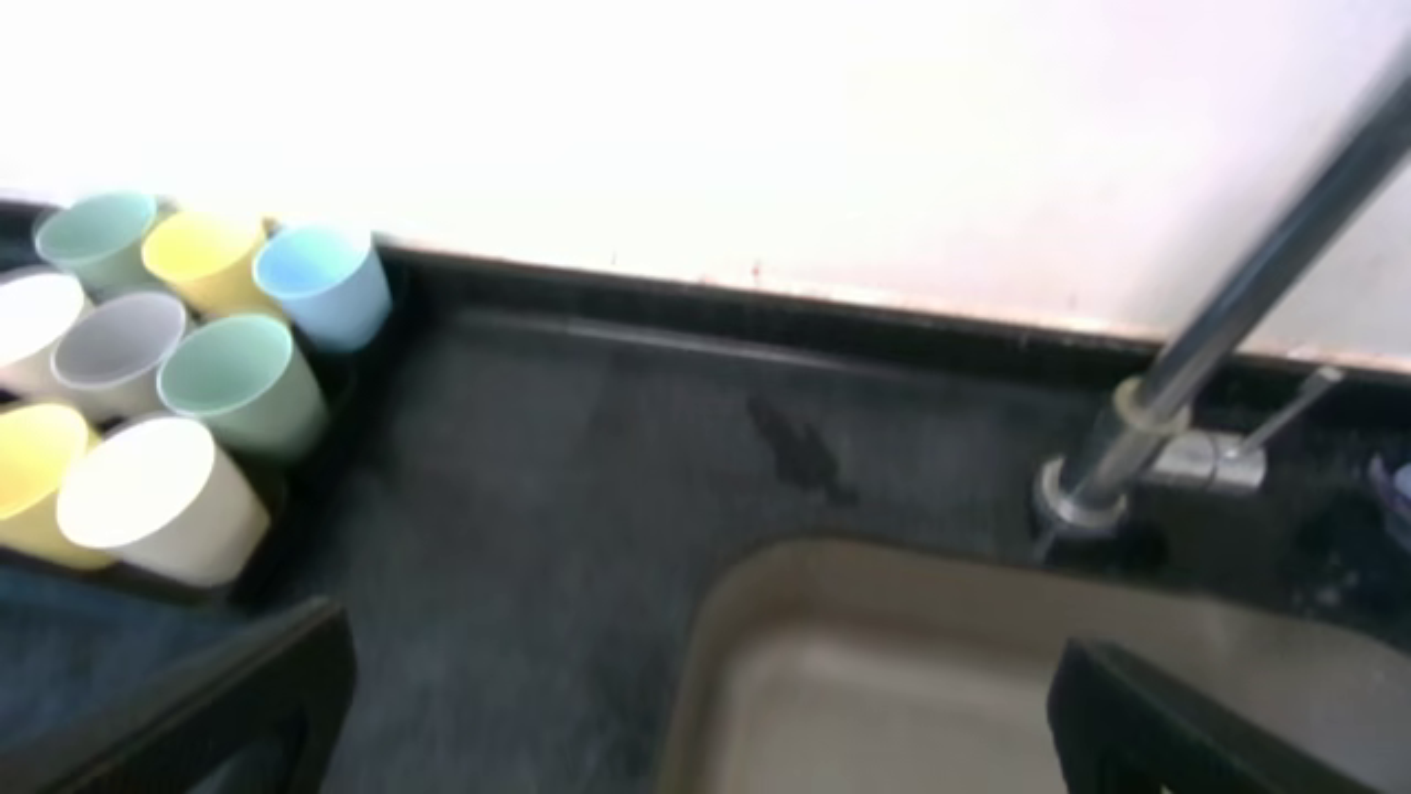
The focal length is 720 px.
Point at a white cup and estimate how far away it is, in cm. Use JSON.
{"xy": [159, 503], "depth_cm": 37.6}
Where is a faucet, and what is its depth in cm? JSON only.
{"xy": [1143, 448], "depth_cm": 38.2}
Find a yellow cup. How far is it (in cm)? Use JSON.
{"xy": [47, 433], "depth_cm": 41.0}
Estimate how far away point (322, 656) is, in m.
0.09
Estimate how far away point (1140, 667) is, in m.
0.08
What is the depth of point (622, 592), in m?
0.43
